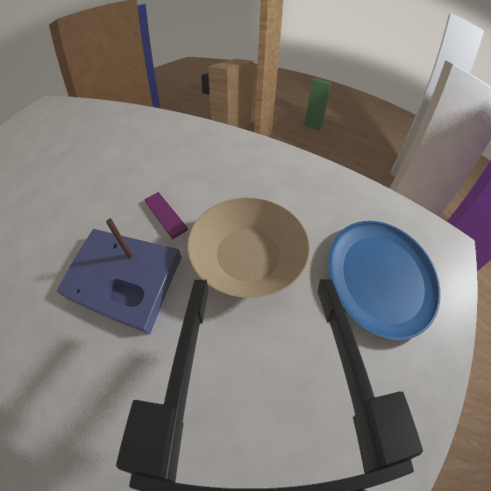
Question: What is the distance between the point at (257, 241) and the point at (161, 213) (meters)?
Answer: 0.121 metres

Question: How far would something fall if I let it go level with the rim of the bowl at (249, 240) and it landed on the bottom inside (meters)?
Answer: 0.022 metres

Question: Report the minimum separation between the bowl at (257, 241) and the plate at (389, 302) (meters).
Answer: 0.031 metres

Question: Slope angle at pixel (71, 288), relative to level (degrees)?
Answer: 1 deg

